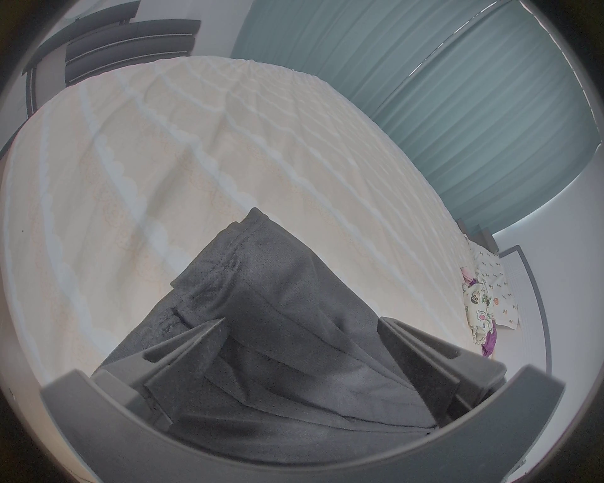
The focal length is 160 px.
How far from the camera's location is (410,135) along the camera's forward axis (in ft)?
3.351

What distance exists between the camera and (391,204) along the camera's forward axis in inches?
12.28

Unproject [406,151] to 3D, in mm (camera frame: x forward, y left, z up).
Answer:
(1118, -888, 765)

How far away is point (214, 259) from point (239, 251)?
1.8cm

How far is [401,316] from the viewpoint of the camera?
0.189 meters

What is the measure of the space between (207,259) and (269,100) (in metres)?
0.348

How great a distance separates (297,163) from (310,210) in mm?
77

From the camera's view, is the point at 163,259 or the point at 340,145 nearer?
the point at 163,259

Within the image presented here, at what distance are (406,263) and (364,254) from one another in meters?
0.116

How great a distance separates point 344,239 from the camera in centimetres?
19.0

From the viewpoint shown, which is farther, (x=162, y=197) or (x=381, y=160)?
(x=381, y=160)

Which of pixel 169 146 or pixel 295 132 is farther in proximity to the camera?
pixel 295 132

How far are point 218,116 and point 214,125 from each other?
29 millimetres

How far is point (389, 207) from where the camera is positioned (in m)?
0.302

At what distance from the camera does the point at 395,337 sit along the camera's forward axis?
71 mm

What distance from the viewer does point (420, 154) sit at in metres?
1.073

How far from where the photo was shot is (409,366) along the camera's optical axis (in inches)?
2.22

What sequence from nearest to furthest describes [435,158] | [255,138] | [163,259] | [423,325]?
1. [163,259]
2. [255,138]
3. [423,325]
4. [435,158]

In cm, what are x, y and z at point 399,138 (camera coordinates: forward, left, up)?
(108.0, -80.9, 85.1)

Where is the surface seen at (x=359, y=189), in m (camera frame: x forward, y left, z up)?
(0.263, -0.100, 0.090)

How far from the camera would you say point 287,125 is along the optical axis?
0.244m

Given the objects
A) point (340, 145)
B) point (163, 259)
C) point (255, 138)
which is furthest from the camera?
point (340, 145)

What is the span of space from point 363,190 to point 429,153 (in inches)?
54.38
